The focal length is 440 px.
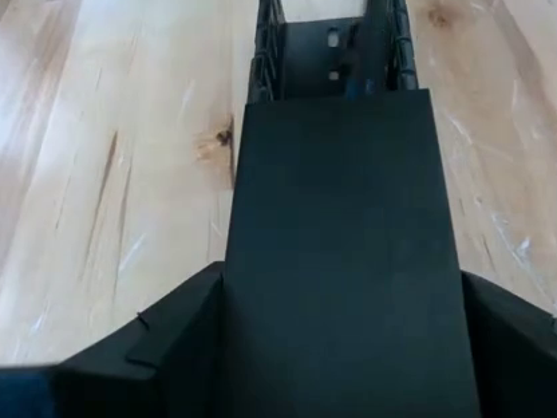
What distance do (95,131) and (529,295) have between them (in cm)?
17.2

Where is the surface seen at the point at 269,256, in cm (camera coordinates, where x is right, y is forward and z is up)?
(-0.2, 9.0, -1.0)

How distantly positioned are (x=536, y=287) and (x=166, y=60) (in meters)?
0.175

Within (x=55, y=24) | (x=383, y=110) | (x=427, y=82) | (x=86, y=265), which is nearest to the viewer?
(x=383, y=110)

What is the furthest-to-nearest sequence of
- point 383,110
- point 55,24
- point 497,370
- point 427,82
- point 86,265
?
1. point 55,24
2. point 427,82
3. point 86,265
4. point 383,110
5. point 497,370

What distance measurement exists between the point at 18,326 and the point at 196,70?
0.122 m

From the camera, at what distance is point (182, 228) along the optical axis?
15.3 cm

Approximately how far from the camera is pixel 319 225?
9.1 cm

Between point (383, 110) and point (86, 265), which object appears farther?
point (86, 265)

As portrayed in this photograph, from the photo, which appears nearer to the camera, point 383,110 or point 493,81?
point 383,110

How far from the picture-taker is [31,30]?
0.756 feet

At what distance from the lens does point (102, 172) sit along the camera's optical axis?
17.2 cm

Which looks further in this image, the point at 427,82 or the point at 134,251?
the point at 427,82

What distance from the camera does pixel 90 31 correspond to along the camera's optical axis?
0.222 meters

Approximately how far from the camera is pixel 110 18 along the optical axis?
0.226 meters

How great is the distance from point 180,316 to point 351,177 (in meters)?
0.047

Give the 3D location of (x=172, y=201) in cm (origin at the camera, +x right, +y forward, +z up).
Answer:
(-3.8, 15.9, 0.3)

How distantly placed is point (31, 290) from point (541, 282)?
163 millimetres

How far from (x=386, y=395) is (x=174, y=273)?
88mm

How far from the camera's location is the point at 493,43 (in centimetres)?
17.7

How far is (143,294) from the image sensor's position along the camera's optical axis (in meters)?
0.142

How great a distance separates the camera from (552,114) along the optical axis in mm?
154

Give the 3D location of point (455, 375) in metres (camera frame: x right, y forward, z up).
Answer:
(0.030, 0.073, -0.029)
